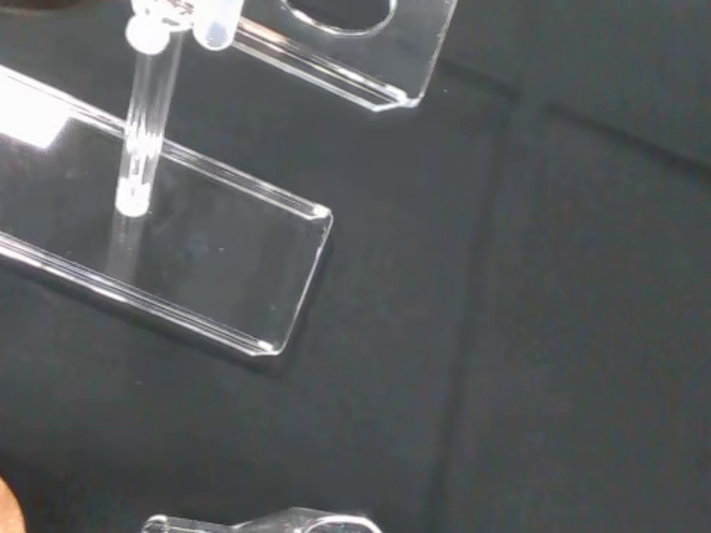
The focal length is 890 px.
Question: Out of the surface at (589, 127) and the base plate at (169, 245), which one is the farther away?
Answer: the surface at (589, 127)

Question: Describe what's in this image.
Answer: Clear pieces, including a flat plate with raised edges, a thin upright rod or tube and part of a panel with a round hole, sit on a dark surface, with another clear object at the bottom edge.

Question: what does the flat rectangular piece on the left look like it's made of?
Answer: Clear plastic or acrylic

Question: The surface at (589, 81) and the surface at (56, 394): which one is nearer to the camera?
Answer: the surface at (56, 394)

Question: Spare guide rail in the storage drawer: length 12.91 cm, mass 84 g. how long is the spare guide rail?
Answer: The spare guide rail is 12.91 cm long.

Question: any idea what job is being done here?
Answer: Possibly handling or assembling transparent labware

